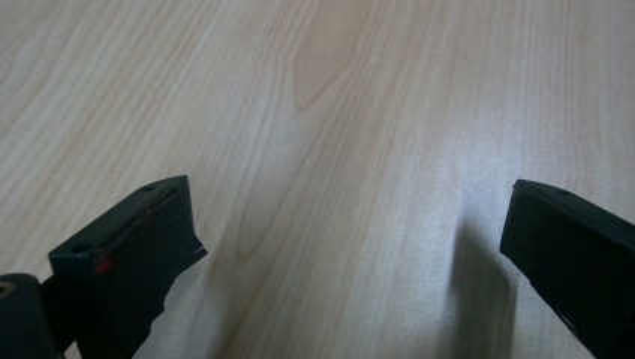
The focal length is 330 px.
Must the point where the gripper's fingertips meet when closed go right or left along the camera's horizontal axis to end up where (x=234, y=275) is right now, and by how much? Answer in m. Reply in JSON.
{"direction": "left", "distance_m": 0.036}

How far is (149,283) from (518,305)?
0.101m

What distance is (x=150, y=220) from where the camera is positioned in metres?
0.071

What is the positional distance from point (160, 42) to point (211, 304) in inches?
4.50

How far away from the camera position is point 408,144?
11.8cm

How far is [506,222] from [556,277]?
0.057 ft

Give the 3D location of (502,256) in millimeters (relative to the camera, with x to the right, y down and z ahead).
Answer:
(58, 24, 101)

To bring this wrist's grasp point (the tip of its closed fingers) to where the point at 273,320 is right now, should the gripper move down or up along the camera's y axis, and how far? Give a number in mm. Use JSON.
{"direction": "down", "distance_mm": 35}

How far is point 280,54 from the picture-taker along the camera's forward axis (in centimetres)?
13.7

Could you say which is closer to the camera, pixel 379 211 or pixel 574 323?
pixel 574 323

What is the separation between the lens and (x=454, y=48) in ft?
0.440

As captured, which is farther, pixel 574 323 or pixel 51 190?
pixel 51 190

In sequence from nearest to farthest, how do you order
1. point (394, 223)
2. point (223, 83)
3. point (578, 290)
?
point (578, 290)
point (394, 223)
point (223, 83)

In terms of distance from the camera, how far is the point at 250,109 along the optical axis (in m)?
0.126

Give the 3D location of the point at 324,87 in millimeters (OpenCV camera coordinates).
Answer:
(3, -37, 129)

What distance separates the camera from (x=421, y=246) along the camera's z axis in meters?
0.104

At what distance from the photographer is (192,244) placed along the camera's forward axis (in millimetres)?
94

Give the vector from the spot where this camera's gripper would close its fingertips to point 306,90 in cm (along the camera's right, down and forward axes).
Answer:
(-1.4, -4.3, 1.5)

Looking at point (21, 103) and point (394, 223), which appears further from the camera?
point (21, 103)

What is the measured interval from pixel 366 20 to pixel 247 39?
5.2cm

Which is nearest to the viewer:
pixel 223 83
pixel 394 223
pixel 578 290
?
pixel 578 290

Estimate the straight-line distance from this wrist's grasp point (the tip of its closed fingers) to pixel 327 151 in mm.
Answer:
19

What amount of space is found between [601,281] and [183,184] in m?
0.094

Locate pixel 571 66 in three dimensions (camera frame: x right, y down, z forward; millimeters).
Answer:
(101, -45, 128)

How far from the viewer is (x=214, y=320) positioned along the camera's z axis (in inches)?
3.83

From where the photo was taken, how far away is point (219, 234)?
0.353ft

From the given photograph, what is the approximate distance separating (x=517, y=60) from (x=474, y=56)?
0.017 metres
